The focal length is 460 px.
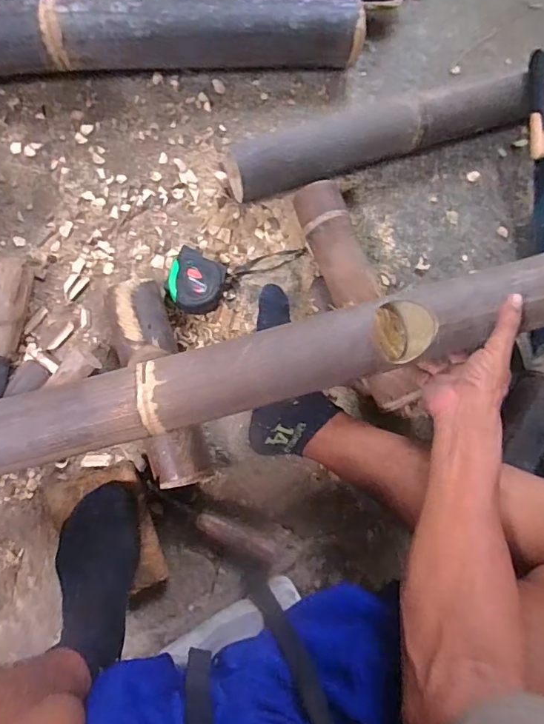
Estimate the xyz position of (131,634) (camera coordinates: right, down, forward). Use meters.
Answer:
(-0.190, 0.366, 0.588)

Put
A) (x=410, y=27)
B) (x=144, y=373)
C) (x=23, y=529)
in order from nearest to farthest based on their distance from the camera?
(x=144, y=373) → (x=23, y=529) → (x=410, y=27)

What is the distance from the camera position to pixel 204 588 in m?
0.624

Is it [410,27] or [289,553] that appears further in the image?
[410,27]

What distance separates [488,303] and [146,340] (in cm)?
40.5

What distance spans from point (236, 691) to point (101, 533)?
237 millimetres

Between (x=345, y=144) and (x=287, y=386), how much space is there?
1.257 feet

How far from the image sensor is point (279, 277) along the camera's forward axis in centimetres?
70.0

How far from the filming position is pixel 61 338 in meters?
0.631

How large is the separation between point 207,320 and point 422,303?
0.303m

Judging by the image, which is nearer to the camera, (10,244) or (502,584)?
(502,584)

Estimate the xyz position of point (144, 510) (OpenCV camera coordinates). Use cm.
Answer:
(-16.6, 19.3, 57.6)

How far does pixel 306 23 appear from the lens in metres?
0.655

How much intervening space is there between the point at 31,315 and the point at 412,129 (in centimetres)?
59.2

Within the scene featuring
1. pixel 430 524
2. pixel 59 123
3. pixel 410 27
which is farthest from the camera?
pixel 410 27

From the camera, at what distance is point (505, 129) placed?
767 millimetres

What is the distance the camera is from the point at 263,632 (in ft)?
1.678

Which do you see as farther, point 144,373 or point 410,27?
point 410,27

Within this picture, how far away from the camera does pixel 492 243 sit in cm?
75.2

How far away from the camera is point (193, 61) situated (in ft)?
2.155

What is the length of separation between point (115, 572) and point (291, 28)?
2.463ft

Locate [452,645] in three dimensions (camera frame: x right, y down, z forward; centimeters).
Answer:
(13.2, 21.1, 34.1)

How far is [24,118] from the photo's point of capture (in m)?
0.653
